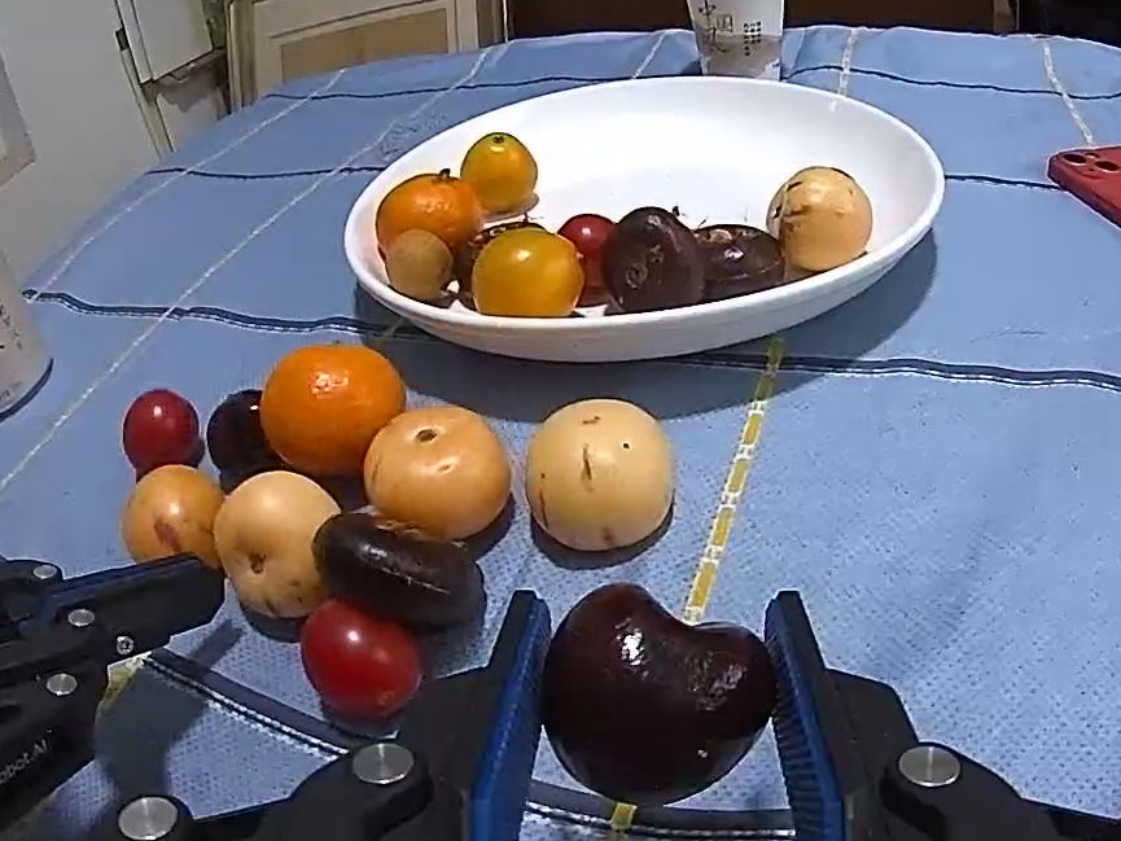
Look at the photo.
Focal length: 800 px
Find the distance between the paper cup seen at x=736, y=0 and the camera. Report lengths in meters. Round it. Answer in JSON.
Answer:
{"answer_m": 0.46}
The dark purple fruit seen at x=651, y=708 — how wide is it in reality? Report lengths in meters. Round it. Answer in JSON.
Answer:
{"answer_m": 0.03}
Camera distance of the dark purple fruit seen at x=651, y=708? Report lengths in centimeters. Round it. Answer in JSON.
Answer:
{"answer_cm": 10}
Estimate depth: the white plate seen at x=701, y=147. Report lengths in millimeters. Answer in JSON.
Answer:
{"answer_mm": 405}
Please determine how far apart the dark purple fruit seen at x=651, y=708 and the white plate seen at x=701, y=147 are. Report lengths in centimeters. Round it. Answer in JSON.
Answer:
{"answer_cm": 36}
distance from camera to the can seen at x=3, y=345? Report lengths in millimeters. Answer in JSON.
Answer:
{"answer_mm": 302}
